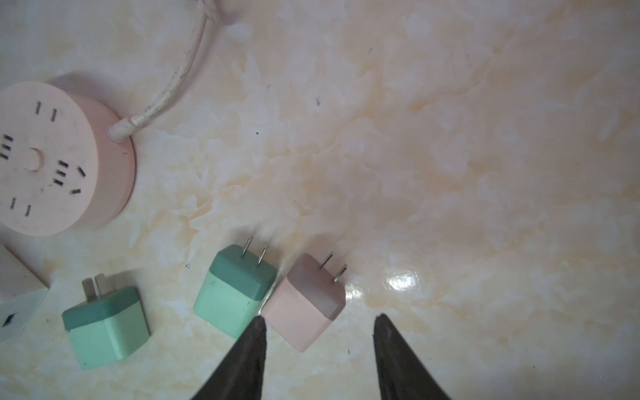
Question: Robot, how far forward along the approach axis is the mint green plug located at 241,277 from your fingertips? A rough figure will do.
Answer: 5 cm

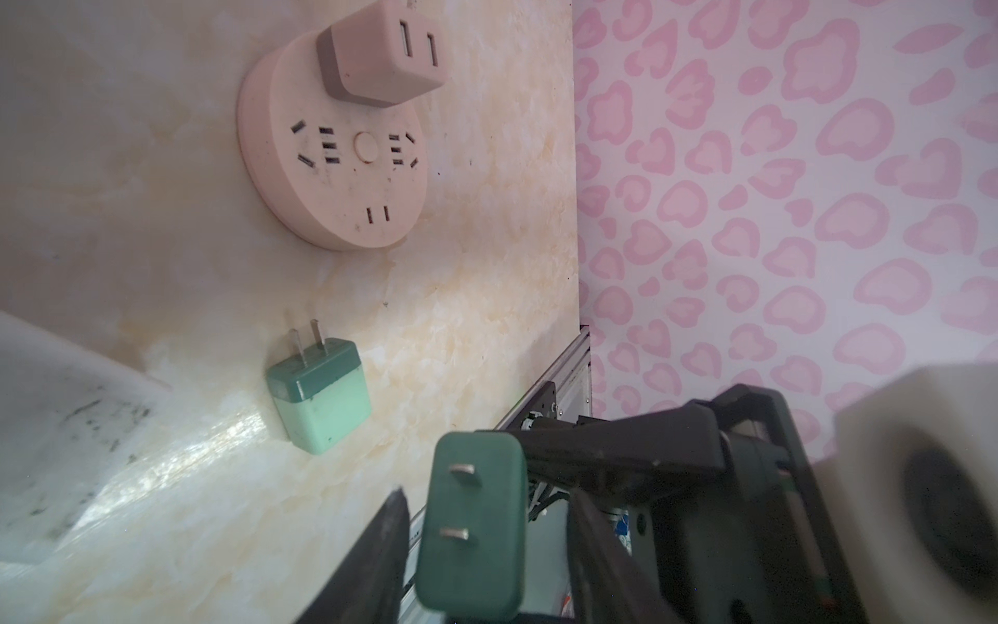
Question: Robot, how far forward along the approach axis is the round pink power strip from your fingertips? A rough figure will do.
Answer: 12 cm

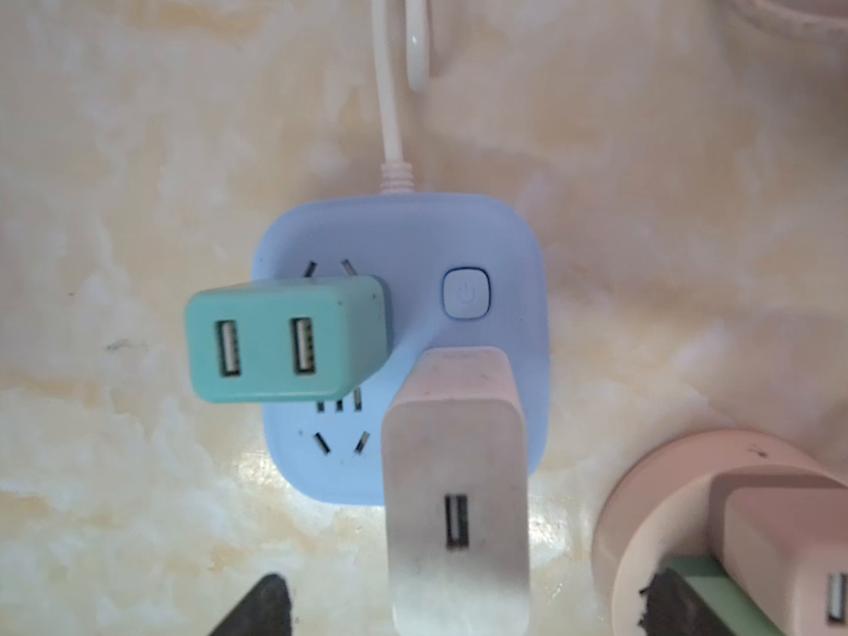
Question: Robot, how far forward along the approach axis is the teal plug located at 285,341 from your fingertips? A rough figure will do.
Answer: 4 cm

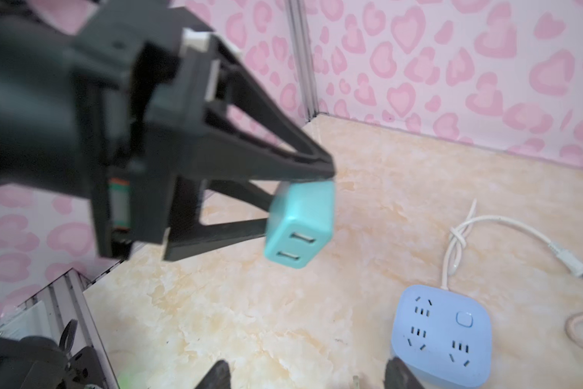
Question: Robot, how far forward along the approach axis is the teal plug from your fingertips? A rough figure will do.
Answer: 4 cm

